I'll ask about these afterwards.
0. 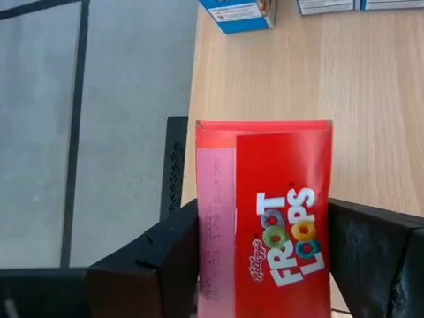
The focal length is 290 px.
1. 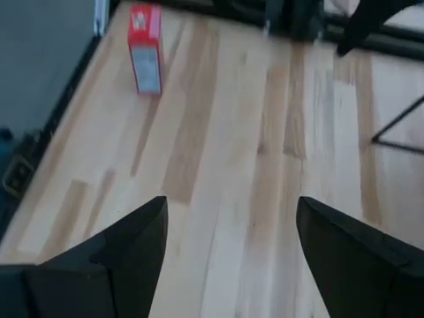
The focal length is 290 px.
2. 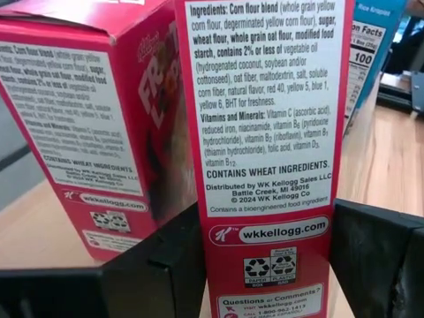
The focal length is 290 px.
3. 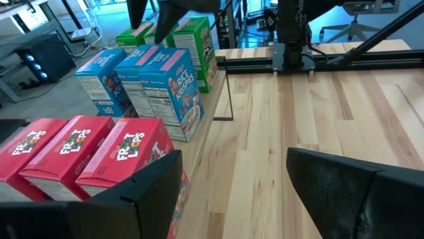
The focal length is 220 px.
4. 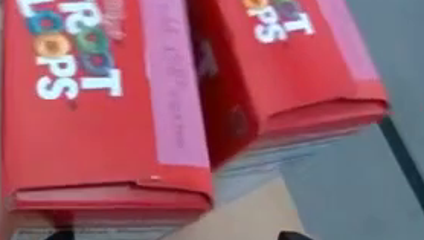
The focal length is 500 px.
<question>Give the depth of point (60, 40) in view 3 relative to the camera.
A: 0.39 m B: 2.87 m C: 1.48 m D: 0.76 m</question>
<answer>B: 2.87 m</answer>
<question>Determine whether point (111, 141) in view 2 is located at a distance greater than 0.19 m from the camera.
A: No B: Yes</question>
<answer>A: No</answer>
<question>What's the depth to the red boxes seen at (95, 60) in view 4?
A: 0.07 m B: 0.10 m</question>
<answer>B: 0.10 m</answer>
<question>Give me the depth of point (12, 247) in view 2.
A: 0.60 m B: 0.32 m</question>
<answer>B: 0.32 m</answer>
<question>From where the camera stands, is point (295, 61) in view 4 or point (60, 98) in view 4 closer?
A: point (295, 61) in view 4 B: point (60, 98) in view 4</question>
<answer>B: point (60, 98) in view 4</answer>
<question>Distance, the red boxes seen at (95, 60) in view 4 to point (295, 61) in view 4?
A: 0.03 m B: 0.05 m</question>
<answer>B: 0.05 m</answer>
